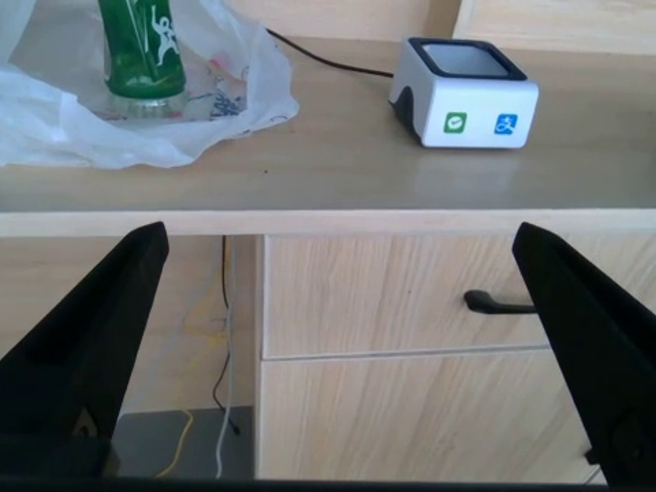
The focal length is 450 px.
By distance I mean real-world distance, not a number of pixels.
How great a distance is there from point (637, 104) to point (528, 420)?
36.9 centimetres

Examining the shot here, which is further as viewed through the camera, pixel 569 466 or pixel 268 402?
pixel 569 466

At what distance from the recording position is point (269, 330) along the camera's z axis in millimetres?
364

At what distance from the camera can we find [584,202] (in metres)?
0.34

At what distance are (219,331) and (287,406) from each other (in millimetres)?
574

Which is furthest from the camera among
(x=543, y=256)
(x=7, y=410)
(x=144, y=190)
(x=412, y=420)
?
(x=412, y=420)

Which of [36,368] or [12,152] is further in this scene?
[12,152]

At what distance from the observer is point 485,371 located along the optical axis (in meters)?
0.44

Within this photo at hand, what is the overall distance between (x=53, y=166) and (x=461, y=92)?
0.31 meters

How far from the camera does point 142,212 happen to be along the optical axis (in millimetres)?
280

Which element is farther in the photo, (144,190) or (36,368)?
(144,190)

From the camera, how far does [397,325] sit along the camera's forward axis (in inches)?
15.25

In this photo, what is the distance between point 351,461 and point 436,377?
152 millimetres

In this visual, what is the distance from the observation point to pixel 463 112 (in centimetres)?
37.3

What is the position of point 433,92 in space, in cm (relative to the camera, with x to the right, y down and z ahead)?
(8.3, -12.2, 36.2)

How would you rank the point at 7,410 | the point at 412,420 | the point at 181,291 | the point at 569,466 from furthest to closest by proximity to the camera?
the point at 181,291 → the point at 569,466 → the point at 412,420 → the point at 7,410

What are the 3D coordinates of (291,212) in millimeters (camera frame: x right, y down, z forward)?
(-24, -22, 295)

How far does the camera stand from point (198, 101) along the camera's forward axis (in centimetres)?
39.9

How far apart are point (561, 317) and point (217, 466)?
1082 millimetres

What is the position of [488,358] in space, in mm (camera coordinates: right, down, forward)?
(153, 108, 434)

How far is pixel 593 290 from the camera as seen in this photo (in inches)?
3.98

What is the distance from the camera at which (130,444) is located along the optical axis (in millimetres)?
1045

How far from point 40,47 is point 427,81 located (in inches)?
13.70
